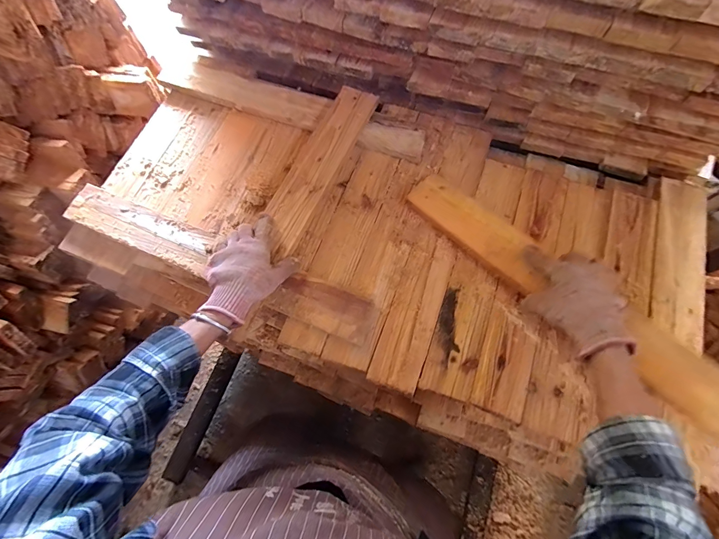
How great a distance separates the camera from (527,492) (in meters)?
1.095

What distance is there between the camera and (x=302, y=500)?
0.332 m

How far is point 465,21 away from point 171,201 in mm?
553

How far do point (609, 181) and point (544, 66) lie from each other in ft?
0.933

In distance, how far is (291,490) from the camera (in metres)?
0.340

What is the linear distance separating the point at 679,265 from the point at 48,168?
112.6cm

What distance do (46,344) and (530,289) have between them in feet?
3.127

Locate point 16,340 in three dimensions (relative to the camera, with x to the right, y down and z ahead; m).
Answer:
(-0.595, 0.123, 0.582)

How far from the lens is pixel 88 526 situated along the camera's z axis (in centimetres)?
23.0

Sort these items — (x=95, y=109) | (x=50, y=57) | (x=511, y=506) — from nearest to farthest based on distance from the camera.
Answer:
(x=50, y=57), (x=95, y=109), (x=511, y=506)

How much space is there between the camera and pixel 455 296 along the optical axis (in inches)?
20.38

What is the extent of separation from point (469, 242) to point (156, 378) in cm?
44.8

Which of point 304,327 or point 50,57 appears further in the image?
point 50,57

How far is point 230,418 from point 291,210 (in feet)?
3.243

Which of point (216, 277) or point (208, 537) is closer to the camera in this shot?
point (208, 537)

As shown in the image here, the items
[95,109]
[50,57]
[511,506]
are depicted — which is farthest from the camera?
[511,506]

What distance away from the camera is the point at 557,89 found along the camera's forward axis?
52.0 cm

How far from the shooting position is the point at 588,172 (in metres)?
0.637

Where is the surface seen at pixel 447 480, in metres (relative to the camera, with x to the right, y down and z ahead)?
(0.289, 0.696, 1.104)

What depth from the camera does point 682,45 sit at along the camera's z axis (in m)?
0.400

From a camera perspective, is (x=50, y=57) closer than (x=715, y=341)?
Yes

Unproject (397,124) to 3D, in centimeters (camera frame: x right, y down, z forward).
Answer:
(7.1, -26.9, 62.1)

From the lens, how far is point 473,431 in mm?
554
